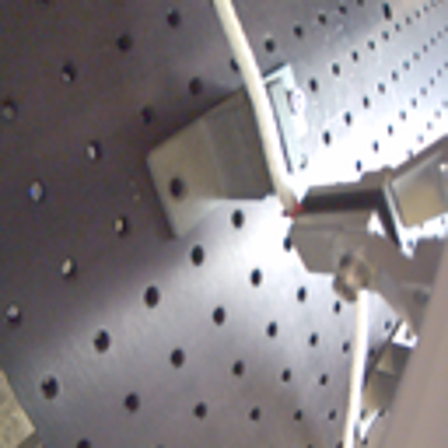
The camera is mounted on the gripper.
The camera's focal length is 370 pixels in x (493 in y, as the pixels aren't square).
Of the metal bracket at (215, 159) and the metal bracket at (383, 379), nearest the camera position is the metal bracket at (215, 159).
